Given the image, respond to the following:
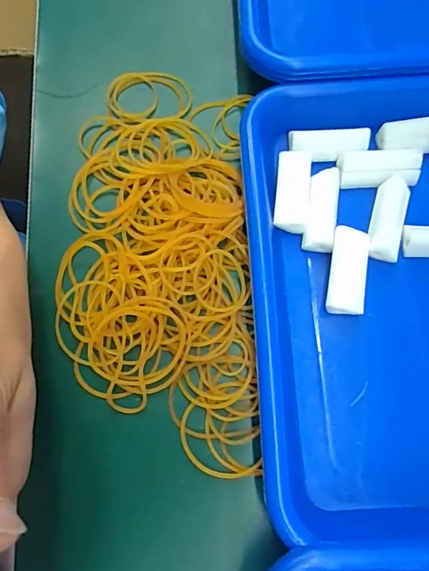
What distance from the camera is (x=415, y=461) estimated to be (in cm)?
21.4

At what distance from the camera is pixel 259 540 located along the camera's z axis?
0.216 metres

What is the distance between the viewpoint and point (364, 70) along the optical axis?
0.249 metres

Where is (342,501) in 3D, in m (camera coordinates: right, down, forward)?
(0.061, 0.103, 0.208)

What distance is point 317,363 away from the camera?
0.228 m

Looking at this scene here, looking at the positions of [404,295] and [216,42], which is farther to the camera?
[216,42]

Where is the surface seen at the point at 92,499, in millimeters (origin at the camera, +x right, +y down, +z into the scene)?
(-62, 109, 221)

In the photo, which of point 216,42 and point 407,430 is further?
point 216,42

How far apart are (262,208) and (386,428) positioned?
0.131m

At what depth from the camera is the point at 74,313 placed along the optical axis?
0.238 m

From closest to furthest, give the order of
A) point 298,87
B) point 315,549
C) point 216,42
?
1. point 315,549
2. point 298,87
3. point 216,42

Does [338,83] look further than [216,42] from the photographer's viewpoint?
No

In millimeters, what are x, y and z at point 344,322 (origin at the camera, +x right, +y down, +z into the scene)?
(70, 20, 235)

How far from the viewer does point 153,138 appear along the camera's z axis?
10.84 inches

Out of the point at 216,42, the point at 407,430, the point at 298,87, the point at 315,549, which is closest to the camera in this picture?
the point at 315,549

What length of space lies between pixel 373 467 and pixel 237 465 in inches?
2.62

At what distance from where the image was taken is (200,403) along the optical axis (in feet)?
0.727

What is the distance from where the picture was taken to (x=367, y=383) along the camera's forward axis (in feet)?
0.738

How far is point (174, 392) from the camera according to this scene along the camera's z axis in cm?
22.7

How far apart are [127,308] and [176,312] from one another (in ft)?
0.082

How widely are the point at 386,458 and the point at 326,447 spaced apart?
0.030 meters

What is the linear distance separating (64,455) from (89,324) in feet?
0.224

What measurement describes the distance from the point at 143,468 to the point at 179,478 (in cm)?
1.9
